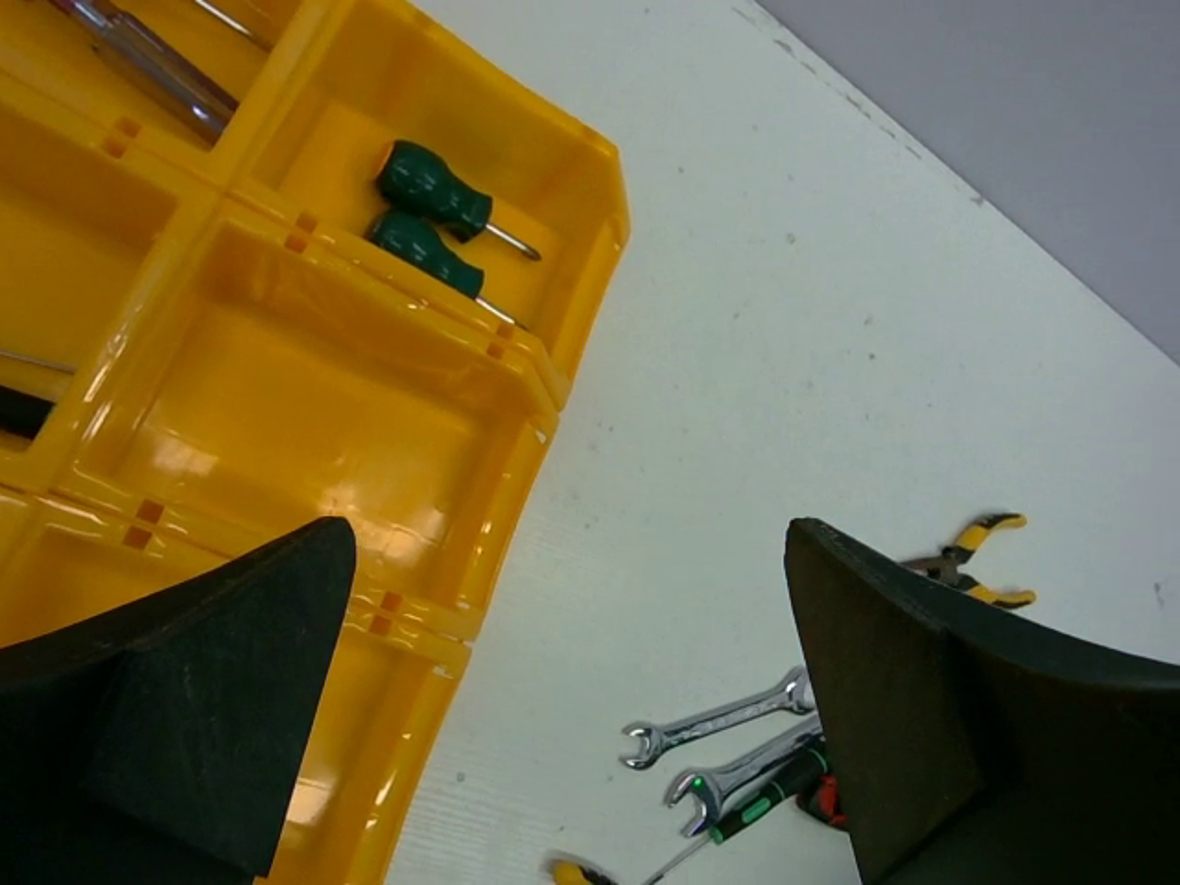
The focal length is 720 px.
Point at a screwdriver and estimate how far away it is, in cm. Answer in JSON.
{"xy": [415, 179], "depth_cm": 34.4}
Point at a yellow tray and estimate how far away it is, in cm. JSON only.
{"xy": [277, 377], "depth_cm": 33.4}
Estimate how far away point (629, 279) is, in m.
0.44
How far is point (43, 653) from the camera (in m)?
0.08
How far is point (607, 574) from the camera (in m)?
0.41
